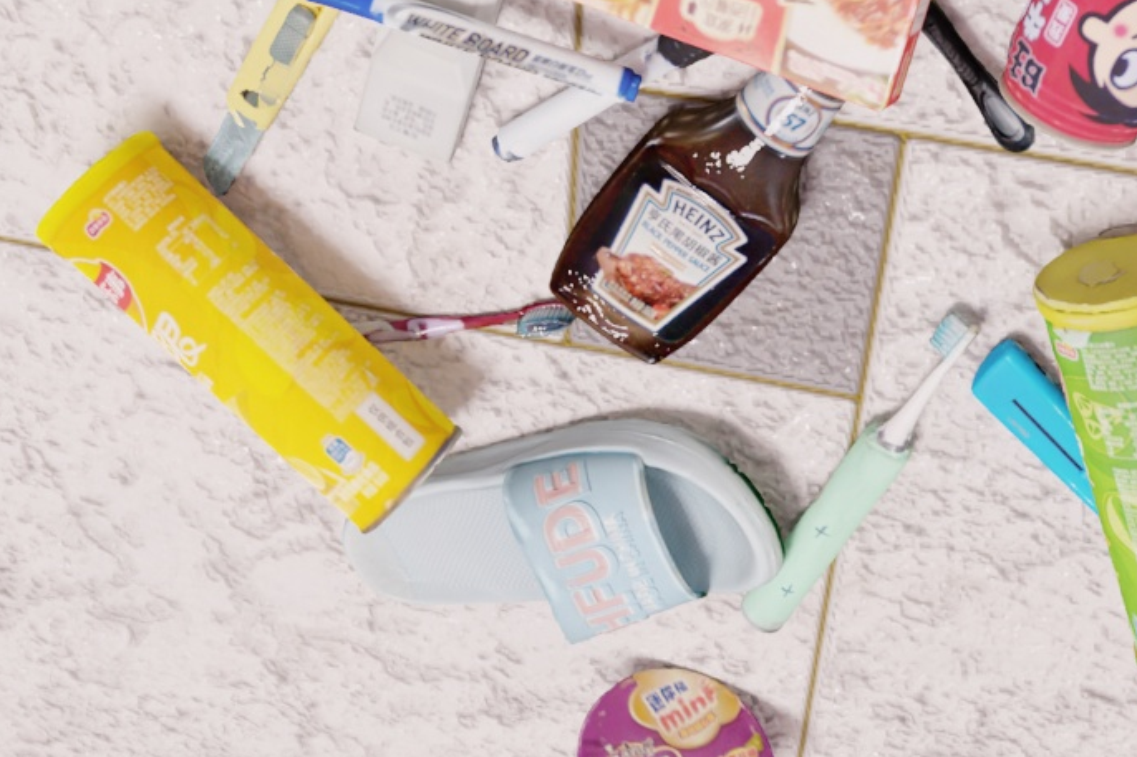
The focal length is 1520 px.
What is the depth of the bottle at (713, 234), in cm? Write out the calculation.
Edge pixels: (797, 86), (602, 337)
Physical size across the line of sight ≈ 14.1 cm
Apparent size = sqrt((797 - 602)^2 + (337 - 86)^2) = 318 px
Distance = focal length * physical size / apparent size = 1520 * 14.1 / 318 = 67.4 cm
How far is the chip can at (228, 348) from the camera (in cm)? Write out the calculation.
Edge pixels: (82, 173), (410, 490)
Physical size across the line of sight ≈ 22.0 cm
Apparent size = sqrt((410 - 82)^2 + (490 - 173)^2) = 456 px
Distance = focal length * physical size / apparent size = 1520 * 22.0 / 456 = 73.3 cm
